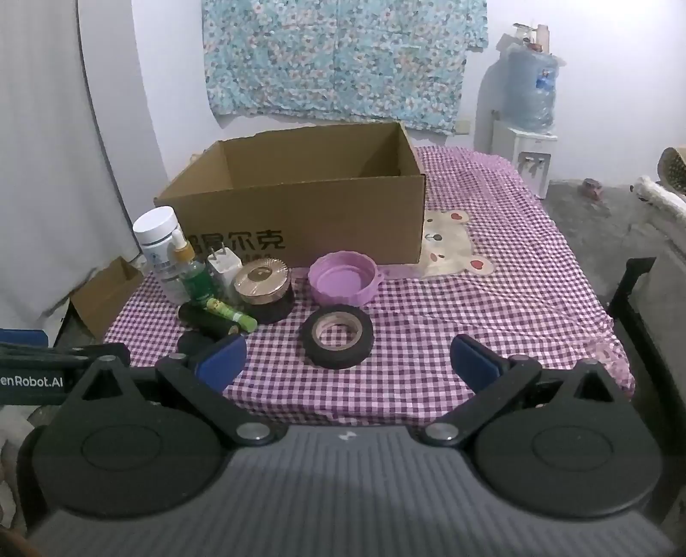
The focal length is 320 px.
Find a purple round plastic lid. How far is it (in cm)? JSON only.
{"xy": [341, 277], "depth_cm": 37.9}
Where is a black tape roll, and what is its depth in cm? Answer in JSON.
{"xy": [344, 356], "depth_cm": 28.6}
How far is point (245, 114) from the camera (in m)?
1.431
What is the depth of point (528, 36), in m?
0.973
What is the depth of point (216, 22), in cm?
111.0
